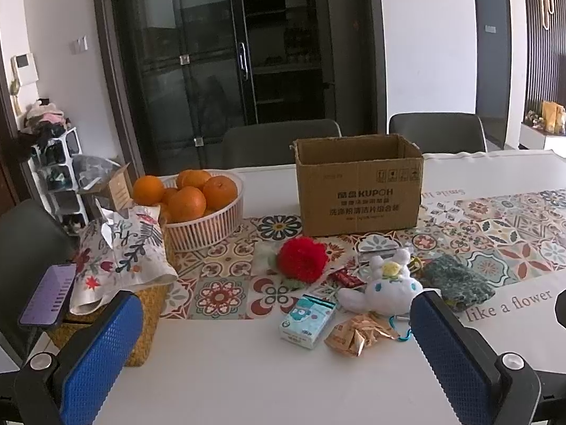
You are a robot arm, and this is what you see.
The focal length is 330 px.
(1) If you cropped inward from the left edge of this photo, which would be cut off first, the bunny or the pompom?
Solution: the pompom
(2) Which direction word would guide someone correctly about where the pompom is relative to the bunny, left or right?
Solution: left
(3) Should a claim that the pompom takes up less space than the box @ 360,183 be corrected?
Solution: no
